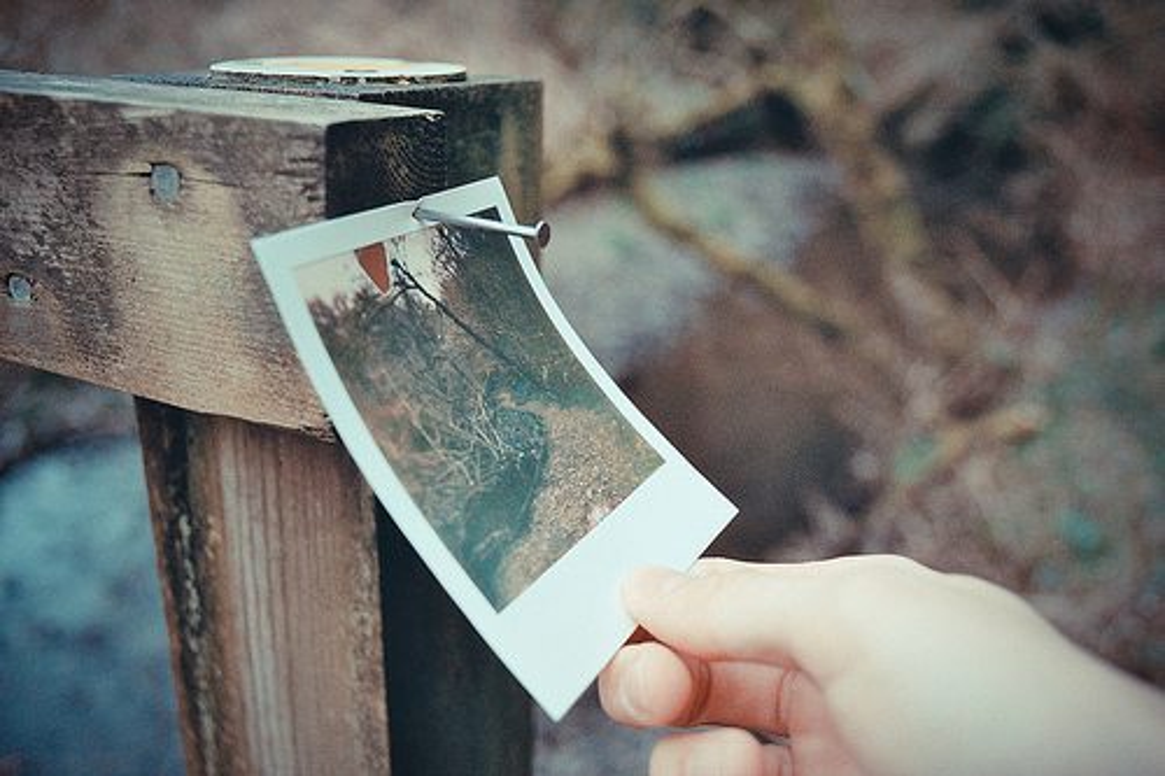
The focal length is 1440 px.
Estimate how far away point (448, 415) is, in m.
0.28
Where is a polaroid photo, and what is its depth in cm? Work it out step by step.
Location: (490, 429)
Opposite edges: (341, 220), (630, 630)
Apparent span = √((630 − 341)² + (630 − 220)²) = 502 px
Actual span ≈ 9.8 cm
Depth = focal length × actual span / apparent span = 1440 × 9.8 / 502 = 28.1 cm
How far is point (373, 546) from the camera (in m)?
0.30
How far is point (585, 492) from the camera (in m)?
0.29
